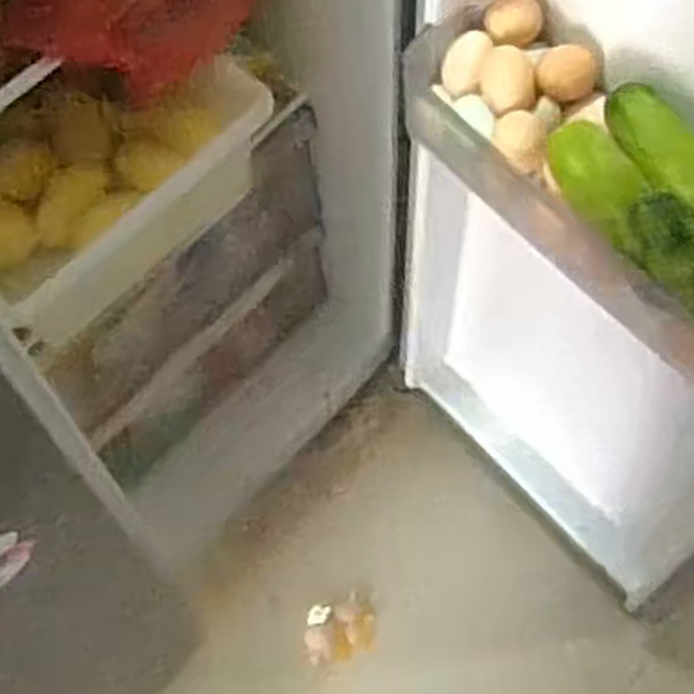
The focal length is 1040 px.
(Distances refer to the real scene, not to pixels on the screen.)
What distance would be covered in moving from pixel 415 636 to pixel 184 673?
301 mm

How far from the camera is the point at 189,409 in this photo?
4.353 ft

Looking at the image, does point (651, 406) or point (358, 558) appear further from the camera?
point (358, 558)

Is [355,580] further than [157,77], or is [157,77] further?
[355,580]

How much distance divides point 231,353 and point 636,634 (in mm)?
621

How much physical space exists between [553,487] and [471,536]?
145mm

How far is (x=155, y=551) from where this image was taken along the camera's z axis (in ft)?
4.37

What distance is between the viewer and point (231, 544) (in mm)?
1394

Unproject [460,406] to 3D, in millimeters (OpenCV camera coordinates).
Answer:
(145, 75, 1353)

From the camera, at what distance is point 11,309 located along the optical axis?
2.992 ft

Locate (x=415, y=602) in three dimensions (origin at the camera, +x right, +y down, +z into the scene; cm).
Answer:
(8.9, 33.5, 140.1)

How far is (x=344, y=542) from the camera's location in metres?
1.42

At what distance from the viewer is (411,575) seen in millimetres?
1407

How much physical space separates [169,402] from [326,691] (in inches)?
16.69

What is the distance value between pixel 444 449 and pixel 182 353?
0.40 m

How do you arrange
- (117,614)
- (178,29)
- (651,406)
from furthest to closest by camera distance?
1. (117,614)
2. (651,406)
3. (178,29)

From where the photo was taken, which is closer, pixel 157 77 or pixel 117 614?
pixel 157 77

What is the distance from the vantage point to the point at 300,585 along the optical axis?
55.09 inches

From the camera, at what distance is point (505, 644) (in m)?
1.38

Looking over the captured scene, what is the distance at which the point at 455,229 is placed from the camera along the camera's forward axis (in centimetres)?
127.8

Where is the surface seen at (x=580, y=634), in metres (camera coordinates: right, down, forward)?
(0.296, 0.365, 1.368)

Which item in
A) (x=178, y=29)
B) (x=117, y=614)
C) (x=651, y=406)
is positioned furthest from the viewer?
(x=117, y=614)

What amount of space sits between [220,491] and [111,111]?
584 mm
